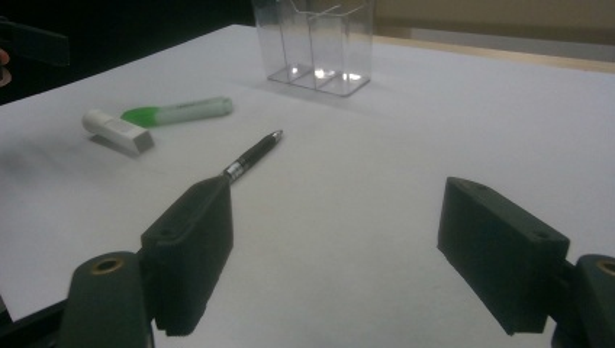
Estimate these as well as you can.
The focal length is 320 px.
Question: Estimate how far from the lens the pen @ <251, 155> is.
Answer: The distance from the camera to the pen @ <251, 155> is 0.269 m.

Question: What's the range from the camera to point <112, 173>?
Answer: Point <112, 173> has a depth from the camera of 0.283 m.

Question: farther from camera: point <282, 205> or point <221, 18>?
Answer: Looking at point <282, 205> and point <221, 18>, the one further back is point <221, 18>.

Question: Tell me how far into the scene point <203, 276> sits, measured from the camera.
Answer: From the viewpoint of this photo, point <203, 276> is 0.079 m away.

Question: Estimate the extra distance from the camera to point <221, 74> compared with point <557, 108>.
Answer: Depth-wise, point <221, 74> exceeds point <557, 108> by 0.153 m.

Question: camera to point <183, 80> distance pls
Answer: Looking through the camera, point <183, 80> is about 0.444 m away.

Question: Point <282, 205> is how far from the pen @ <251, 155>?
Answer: Taking depth into account, the pen @ <251, 155> and point <282, 205> are 0.062 m apart.

